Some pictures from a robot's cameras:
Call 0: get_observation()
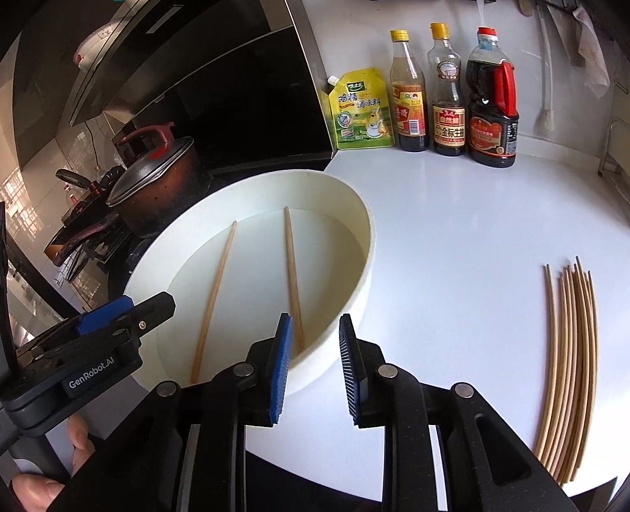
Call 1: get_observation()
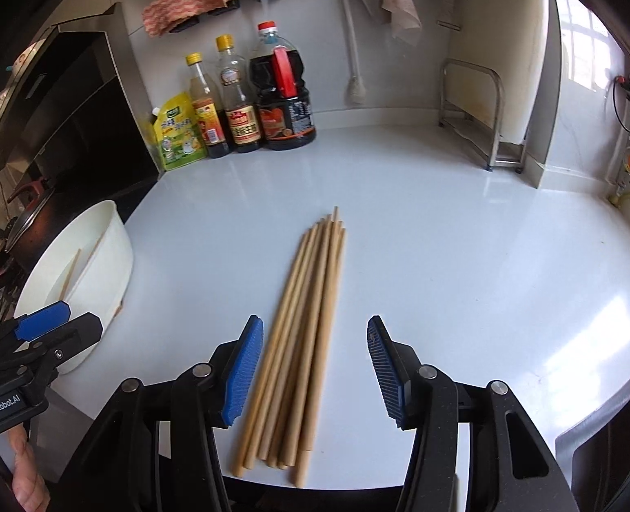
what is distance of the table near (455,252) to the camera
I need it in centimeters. 22.5 centimetres, roughly.
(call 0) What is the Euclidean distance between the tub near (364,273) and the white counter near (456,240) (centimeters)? They're about 17.2 centimetres apart.
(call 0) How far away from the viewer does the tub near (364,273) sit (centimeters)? Somewhere near 16.3 centimetres.
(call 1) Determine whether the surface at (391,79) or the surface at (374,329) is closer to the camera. The closer one is the surface at (374,329).
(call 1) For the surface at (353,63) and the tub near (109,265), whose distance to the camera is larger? The surface at (353,63) is the farther one.
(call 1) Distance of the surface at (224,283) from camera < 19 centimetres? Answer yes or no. No.
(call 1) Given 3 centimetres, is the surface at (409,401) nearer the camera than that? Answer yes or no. No.
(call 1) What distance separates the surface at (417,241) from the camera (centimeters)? Maybe 24.2 centimetres.
